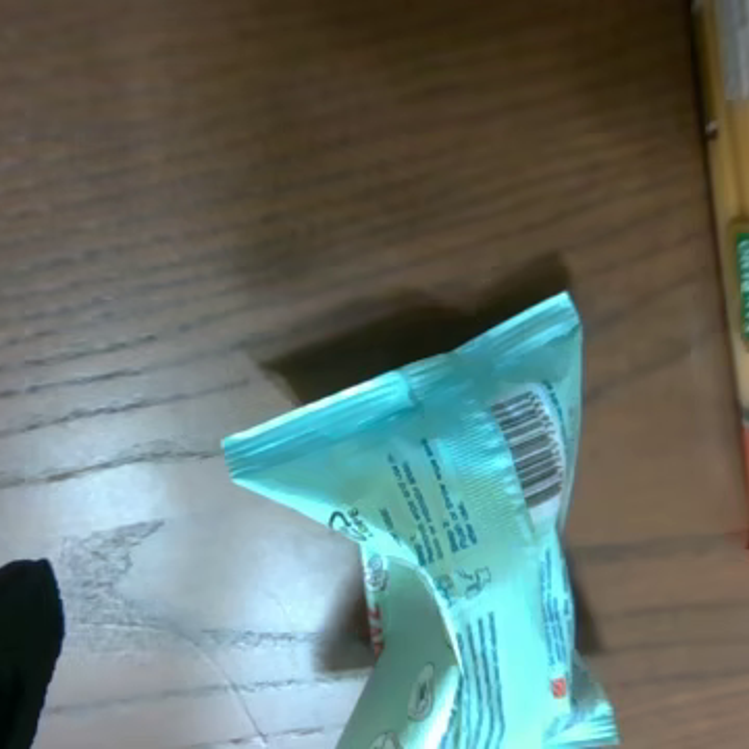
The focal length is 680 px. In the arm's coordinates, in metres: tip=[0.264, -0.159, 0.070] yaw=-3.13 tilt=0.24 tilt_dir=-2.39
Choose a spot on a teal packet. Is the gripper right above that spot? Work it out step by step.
Teal packet: pixel (427, 458)
Spot straight below the gripper: (378, 484)
Offset right in the picture ≈ 0.011 m
Offset up in the picture ≈ 0.003 m
Picture right, in the arm's axes = (cos(yaw), sin(yaw)) = (cos(-3.13), sin(-3.13)) = (-1.000, -0.012)
Picture up, in the arm's axes = (-sin(yaw), cos(yaw)) = (0.012, -1.000)
Move = offset right * picture right + offset up * picture up = 0.011 * (-1.000, -0.012) + 0.003 * (0.012, -1.000) = (-0.011, -0.003) m
New position = tip + move = (0.264, -0.159) + (-0.011, -0.003) = (0.253, -0.162) m
Distance to move = sqrt((-0.011)^2 + (-0.003)^2) = 0.011 m
Lined up (within 0.02 m)? 0.011 < 0.02, so yes
